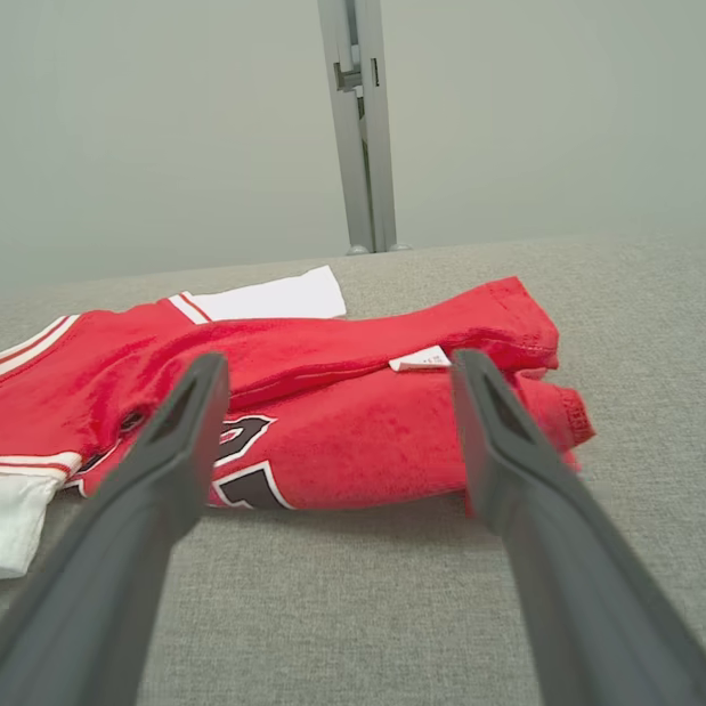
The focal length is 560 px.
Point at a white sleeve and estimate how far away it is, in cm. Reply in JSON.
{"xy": [301, 295], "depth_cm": 43.6}
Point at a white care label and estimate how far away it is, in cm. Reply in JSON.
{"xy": [428, 358], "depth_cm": 26.8}
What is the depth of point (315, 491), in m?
0.235
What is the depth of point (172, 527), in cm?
8.1
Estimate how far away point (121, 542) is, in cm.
7.0
